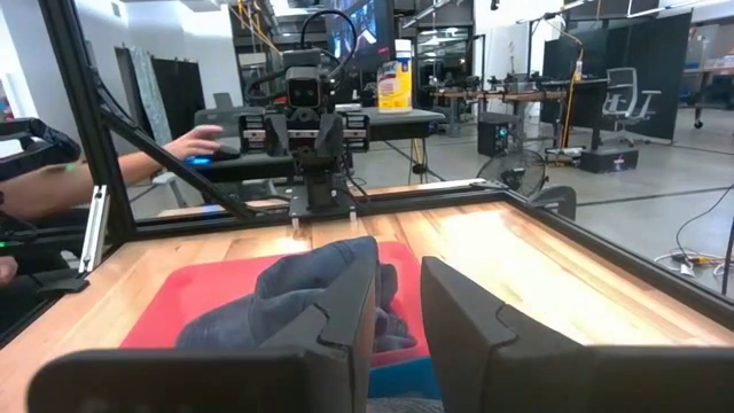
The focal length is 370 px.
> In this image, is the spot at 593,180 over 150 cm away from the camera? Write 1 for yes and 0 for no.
1
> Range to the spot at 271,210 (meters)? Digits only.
0.725
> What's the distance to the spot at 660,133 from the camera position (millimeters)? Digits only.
4748
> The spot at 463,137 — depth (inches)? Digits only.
230.8
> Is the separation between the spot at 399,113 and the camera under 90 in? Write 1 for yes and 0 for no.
1
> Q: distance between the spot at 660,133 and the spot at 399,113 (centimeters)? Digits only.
521.3
